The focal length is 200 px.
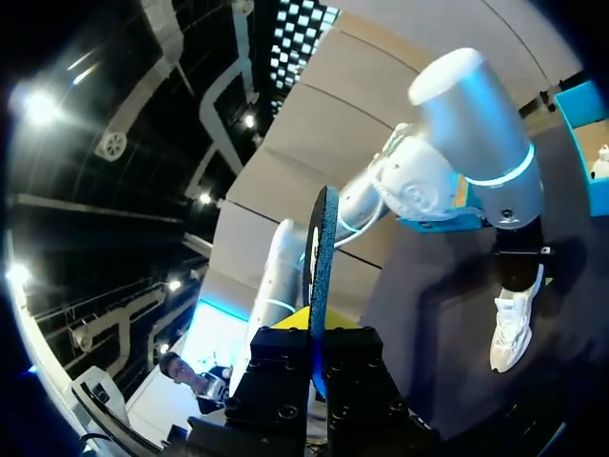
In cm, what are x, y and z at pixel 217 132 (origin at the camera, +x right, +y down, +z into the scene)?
(-284.2, -287.6, 465.2)

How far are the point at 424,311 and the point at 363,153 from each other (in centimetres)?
173.8

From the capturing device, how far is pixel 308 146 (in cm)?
188.4

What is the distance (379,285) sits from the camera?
995mm

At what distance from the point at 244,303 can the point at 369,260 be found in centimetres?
135.1

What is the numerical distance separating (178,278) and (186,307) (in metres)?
0.995

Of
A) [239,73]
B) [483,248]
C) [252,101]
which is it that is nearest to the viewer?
[483,248]

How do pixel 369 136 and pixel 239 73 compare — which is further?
pixel 239 73

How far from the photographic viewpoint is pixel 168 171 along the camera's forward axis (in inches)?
149.04

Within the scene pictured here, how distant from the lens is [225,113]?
4485 millimetres

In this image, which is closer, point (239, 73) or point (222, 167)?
point (239, 73)

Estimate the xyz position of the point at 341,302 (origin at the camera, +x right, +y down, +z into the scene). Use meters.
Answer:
(0.247, 0.715, 2.016)

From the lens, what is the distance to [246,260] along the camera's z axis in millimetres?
1823

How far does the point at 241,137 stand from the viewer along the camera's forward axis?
5.218 meters

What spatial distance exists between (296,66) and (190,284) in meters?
7.275

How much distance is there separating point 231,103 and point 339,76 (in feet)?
14.166

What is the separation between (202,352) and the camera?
1.533 meters

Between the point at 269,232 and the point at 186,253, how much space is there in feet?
18.435

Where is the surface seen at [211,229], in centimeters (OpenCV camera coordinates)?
(-347.7, -14.1, 594.3)

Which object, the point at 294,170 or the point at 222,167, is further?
the point at 222,167

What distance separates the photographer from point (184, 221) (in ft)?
16.965

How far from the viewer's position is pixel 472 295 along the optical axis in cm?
45.2

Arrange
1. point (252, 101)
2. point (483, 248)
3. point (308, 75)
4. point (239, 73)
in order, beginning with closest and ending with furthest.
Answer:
point (483, 248), point (308, 75), point (239, 73), point (252, 101)
